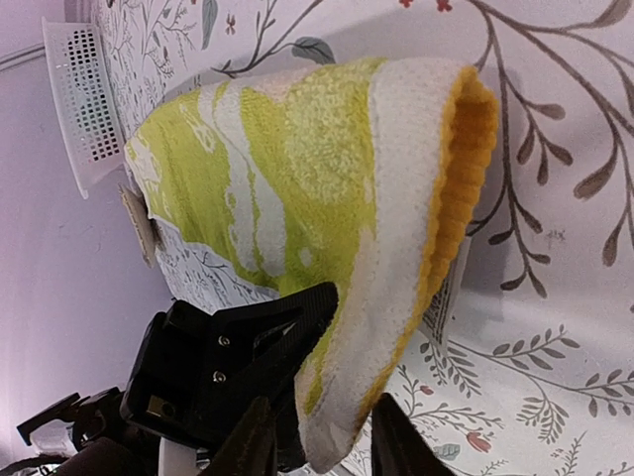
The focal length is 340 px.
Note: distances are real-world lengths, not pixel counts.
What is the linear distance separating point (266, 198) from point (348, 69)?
0.085 meters

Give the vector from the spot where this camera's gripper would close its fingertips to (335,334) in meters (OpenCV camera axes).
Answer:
(0.004, -0.019, 0.017)

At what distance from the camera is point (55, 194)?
633 mm

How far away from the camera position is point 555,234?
2.50 inches

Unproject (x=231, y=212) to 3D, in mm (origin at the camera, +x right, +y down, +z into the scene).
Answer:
(-50, -13, 188)

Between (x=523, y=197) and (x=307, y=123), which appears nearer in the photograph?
(x=523, y=197)

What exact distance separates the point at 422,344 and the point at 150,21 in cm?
29.7

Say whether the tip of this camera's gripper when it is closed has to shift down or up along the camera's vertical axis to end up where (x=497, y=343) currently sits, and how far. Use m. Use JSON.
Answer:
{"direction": "up", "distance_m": 0.020}

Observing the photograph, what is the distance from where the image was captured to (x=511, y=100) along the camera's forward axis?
60 mm

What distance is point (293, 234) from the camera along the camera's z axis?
5.51 inches

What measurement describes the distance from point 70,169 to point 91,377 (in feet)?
1.799

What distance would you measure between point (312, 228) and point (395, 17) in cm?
7.6

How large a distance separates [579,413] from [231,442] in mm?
96

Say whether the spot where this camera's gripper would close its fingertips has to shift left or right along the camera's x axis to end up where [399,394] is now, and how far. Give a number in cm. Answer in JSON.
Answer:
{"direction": "right", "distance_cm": 3.6}

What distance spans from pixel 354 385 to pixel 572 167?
0.079m

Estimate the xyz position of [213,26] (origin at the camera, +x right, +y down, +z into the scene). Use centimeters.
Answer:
(-5.3, -10.5, 14.2)

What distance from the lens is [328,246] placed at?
120 millimetres

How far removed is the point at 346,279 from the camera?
117mm

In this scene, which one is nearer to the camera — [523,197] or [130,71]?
[523,197]

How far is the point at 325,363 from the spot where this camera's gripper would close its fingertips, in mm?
16

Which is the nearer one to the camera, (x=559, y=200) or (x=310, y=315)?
(x=559, y=200)

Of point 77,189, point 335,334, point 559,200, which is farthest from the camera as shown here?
point 77,189

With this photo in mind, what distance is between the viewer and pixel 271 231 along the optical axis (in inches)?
6.19

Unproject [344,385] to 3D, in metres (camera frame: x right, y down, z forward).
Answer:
(0.007, 0.044, 0.093)

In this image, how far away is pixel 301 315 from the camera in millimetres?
140

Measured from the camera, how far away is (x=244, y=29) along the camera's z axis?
12.4 centimetres

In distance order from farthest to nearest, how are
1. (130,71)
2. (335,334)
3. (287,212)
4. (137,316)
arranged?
(137,316)
(130,71)
(287,212)
(335,334)
